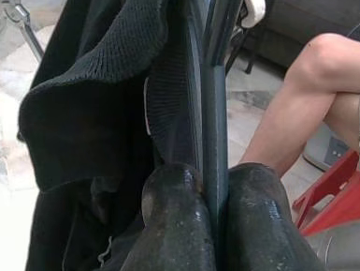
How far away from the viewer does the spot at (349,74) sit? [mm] 697 millimeters
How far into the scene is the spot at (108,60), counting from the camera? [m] 0.135 meters
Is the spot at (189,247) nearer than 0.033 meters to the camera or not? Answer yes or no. no
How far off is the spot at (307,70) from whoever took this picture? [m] 0.719 meters
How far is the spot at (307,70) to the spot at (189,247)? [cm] 71.6 centimeters
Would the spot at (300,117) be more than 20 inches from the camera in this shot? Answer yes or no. yes
